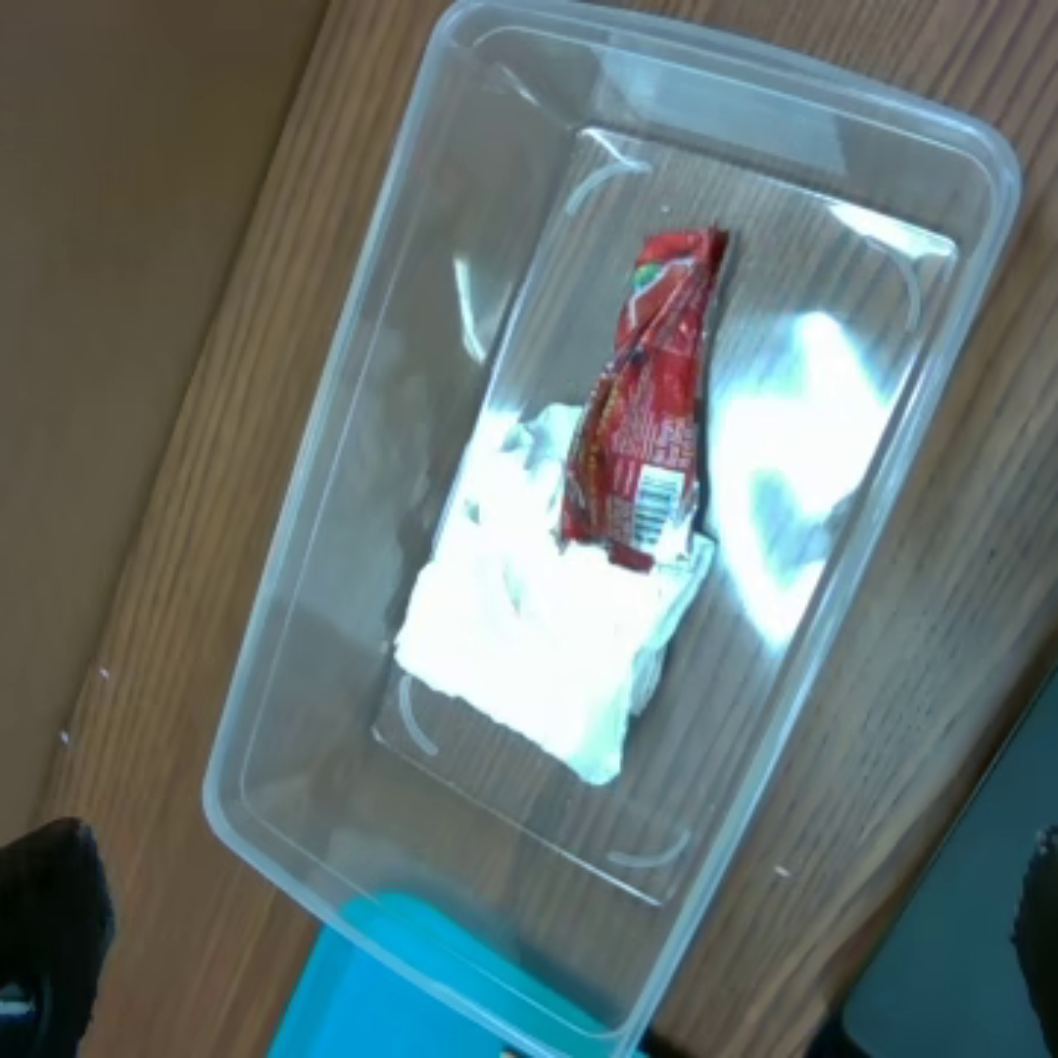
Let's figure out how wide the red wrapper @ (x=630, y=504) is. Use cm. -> 4.1
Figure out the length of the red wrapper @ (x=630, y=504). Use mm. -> 129
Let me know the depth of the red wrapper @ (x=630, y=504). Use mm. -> 357
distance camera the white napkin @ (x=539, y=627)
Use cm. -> 38.9
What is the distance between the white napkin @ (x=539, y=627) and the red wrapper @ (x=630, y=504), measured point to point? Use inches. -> 2.7
